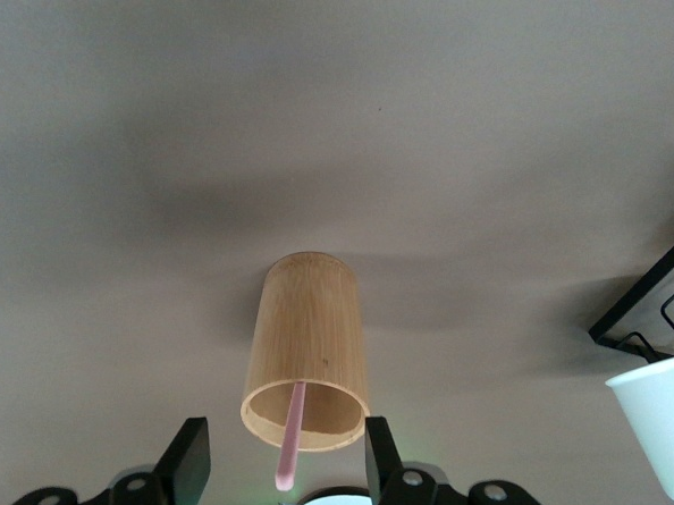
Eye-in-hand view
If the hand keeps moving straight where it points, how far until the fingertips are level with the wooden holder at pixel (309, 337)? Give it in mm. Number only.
119
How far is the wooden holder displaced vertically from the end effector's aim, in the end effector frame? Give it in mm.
up 5
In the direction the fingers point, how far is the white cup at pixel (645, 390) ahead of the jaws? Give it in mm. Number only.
126
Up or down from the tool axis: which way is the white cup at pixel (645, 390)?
down
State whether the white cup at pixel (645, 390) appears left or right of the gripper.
right
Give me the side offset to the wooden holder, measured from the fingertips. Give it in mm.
right 8
